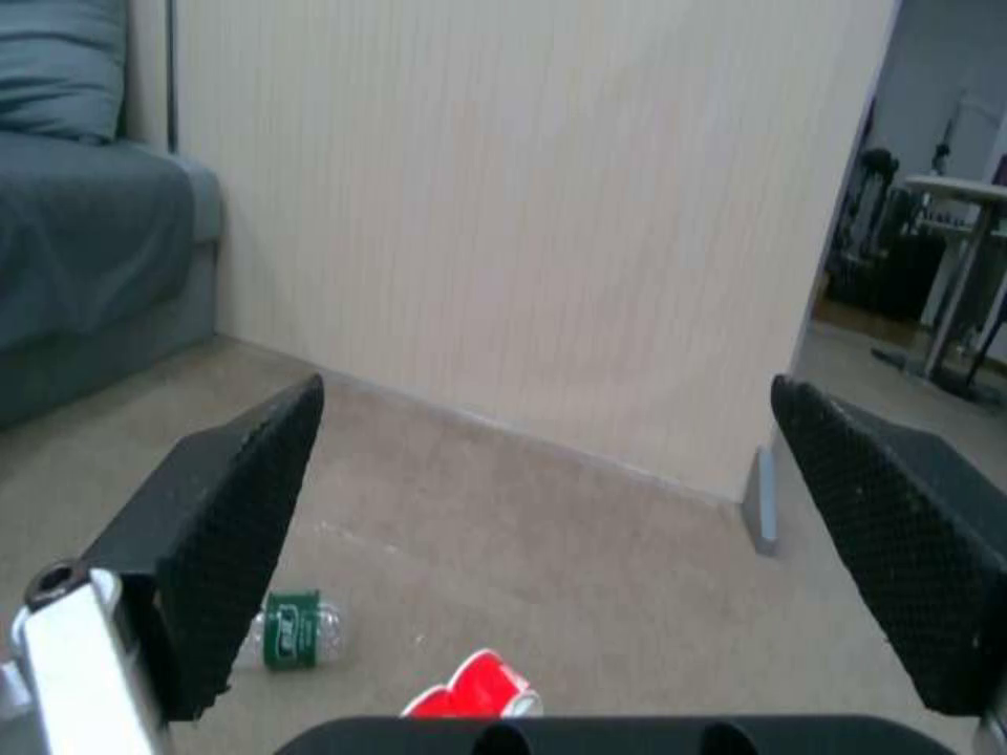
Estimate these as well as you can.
shallower of the green label and the pillow ... The green label
gripper opening for the green label ... 53 mm
the pillow @ (61, 45) to the green label @ (292, 611) straight line ... 963 mm
